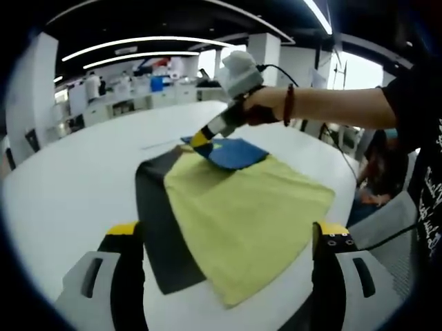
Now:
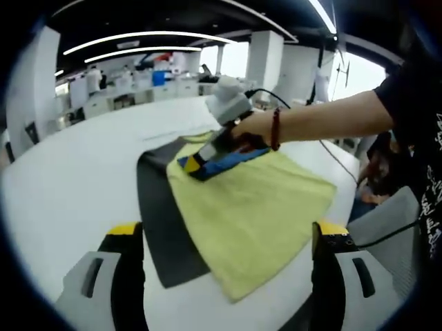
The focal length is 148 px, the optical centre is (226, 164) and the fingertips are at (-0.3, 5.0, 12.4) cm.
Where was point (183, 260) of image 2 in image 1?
[180, 268]
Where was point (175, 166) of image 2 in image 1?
[173, 176]
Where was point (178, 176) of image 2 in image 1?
[175, 186]
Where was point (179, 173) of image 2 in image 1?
[176, 183]
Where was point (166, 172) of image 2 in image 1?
[164, 182]
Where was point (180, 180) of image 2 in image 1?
[177, 190]
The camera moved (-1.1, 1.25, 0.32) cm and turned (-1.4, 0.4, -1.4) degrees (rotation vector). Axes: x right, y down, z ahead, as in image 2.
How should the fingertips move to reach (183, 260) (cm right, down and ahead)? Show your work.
Match in image 1: (180, 268)
Lens distortion: too large to triangulate
Depth ≈ 16.9 cm
Right of the camera ≈ -6.1 cm
Down from the camera ≈ 13.5 cm
Offset = (right, down, depth) − fingertips = (-6.1, 13.5, 16.9) − (-0.3, 5.0, 12.4) = (-5.8, 8.5, 4.5) cm
Between the fingers? no
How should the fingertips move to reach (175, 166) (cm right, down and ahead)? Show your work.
Match in image 1: (173, 176)
Lens distortion: small
Corrected for the turn = (173, 176) rotated by (1.4, -0.4, 1.4) degrees = (172, 171)
Disparity in y = 171 − 166 = 5 px, too small to triangulate
Depth ≈ 32.7 cm
Right of the camera ≈ -11.7 cm
Down from the camera ≈ 0.5 cm
Offset = (right, down, depth) − fingertips = (-11.7, 0.5, 32.7) − (-0.3, 5.0, 12.4) = (-11.4, -4.5, 20.3) cm
Between the fingers? no
